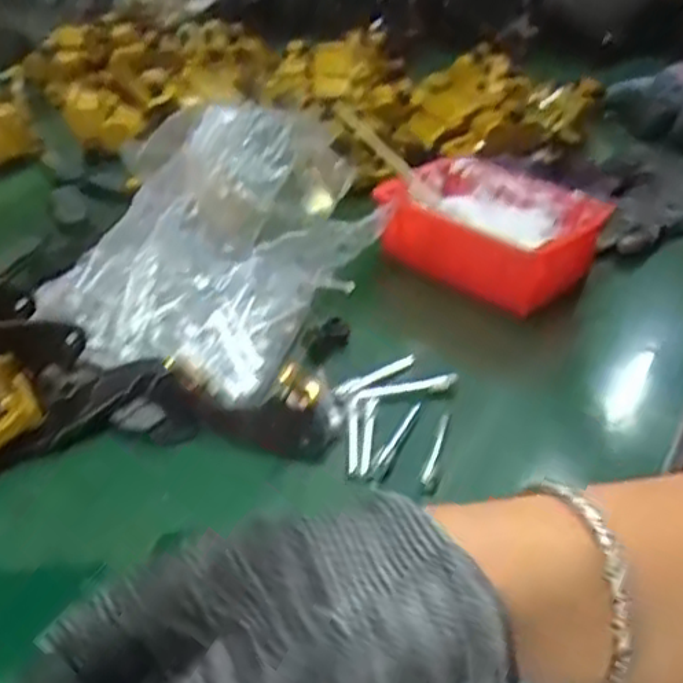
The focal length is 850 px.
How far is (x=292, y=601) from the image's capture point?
0.688 feet

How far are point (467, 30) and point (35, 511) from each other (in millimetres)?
893

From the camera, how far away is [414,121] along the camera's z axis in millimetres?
790

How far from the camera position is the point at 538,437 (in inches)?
24.29

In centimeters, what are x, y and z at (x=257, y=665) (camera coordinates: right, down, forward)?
(-2.0, 7.8, 20.3)

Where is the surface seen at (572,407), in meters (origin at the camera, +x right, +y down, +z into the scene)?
(0.164, 0.047, 0.603)

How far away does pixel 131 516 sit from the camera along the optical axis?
0.429 m

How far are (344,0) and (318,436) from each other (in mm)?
1059

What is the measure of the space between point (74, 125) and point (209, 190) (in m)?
0.309

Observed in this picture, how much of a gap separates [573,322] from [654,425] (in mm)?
92

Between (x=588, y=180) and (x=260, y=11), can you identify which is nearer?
(x=588, y=180)

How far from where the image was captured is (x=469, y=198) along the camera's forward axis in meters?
0.640

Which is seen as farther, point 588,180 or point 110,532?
point 588,180

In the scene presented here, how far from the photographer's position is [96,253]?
0.572 meters

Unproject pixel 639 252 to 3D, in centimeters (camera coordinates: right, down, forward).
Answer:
(21.7, -6.5, 61.9)

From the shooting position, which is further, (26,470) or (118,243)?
(118,243)

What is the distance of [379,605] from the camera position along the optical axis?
0.210m

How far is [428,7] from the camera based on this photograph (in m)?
1.165

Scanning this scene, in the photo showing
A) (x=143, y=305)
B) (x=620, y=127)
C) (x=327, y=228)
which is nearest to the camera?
(x=143, y=305)

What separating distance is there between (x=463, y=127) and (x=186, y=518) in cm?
45.6

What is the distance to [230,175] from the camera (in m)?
0.523

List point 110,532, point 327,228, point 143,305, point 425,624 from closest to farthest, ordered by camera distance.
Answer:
point 425,624 < point 110,532 < point 143,305 < point 327,228
